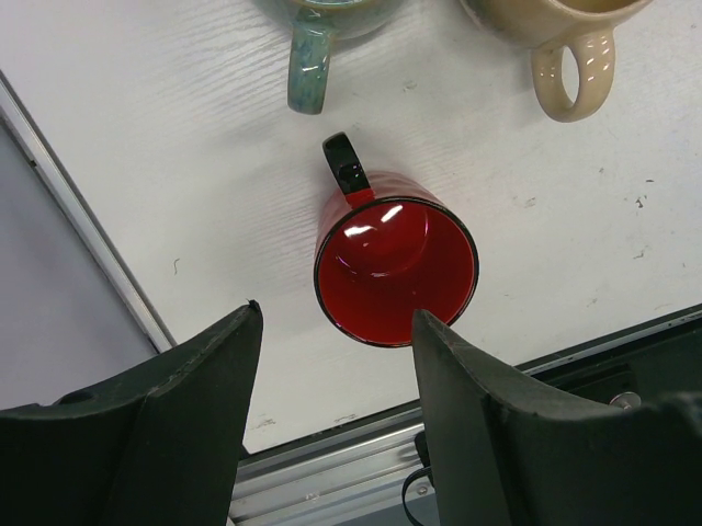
Prompt: Starting from the centre of the picture, which direction leads toward the tan mug at (544, 26), right or left?
Response: right

Prompt: Suppose a check flags an error unless the tan mug at (544, 26) sits left of the gripper from the camera's view. Would the check pass?
Response: no

Prompt: Going from the top of the image toward the bottom, which do you get to later: the black handle or the green mug at (320, 22)?
Response: the black handle

